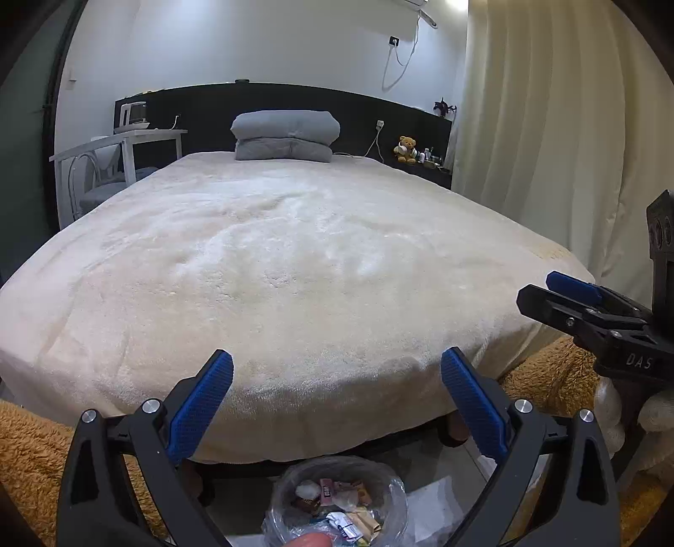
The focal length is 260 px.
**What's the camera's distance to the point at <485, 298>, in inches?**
13.6

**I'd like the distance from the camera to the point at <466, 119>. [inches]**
66.4

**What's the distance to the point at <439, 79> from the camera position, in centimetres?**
183.2

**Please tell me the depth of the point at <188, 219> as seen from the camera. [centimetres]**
40.1

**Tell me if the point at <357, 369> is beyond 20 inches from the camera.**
no

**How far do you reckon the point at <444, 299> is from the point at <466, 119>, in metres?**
2.159

